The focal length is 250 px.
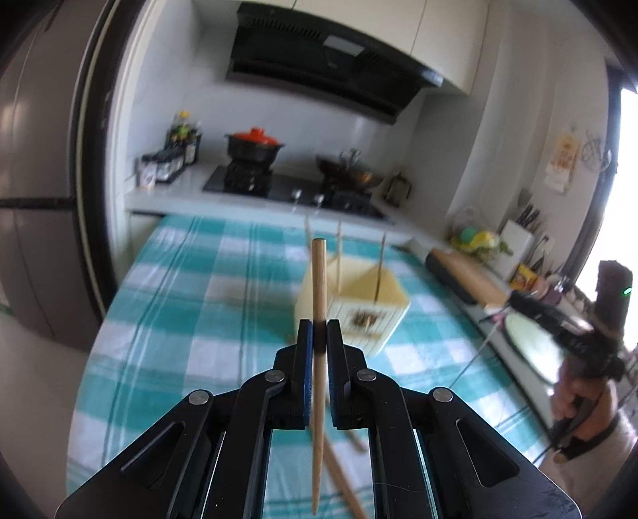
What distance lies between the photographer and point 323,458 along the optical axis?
0.243 m

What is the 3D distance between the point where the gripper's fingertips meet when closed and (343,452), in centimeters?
25.1

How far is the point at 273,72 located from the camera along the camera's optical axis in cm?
84.0

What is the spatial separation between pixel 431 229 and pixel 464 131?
526mm

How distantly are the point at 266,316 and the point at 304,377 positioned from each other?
38.1cm

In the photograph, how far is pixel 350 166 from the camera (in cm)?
91.6

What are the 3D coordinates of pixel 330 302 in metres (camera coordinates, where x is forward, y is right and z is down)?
(0.338, 0.018, 0.052)

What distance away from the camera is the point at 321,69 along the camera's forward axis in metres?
0.838

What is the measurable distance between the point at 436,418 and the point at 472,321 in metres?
0.717

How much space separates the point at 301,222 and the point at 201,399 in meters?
0.740

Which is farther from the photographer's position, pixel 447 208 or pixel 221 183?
pixel 447 208

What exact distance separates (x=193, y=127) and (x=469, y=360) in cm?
134.0

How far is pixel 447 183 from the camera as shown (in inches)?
39.69

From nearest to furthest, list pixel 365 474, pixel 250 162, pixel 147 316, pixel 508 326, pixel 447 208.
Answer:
pixel 365 474 < pixel 147 316 < pixel 508 326 < pixel 250 162 < pixel 447 208

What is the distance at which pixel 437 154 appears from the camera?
42.09 inches

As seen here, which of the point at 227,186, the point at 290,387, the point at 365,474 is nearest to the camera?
the point at 290,387

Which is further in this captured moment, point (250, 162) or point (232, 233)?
point (250, 162)

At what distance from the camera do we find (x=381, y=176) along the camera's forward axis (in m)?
1.001

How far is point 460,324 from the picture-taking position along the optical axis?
1.944 ft

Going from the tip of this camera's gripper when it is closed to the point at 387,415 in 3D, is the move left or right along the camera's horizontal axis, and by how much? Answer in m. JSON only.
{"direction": "right", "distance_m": 0.019}

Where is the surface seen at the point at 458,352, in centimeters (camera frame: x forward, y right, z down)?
(48.8, 33.6, 20.9)

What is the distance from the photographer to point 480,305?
587mm

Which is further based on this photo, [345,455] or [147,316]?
[147,316]

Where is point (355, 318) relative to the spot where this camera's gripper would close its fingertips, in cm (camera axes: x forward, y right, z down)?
(22.6, 5.8, 4.6)

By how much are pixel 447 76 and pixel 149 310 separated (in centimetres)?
133.2

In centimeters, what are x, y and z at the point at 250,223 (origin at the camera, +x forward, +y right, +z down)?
(73.4, -20.6, -12.6)

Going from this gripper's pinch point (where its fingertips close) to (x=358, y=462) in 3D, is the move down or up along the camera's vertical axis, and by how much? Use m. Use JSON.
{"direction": "down", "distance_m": 0.228}
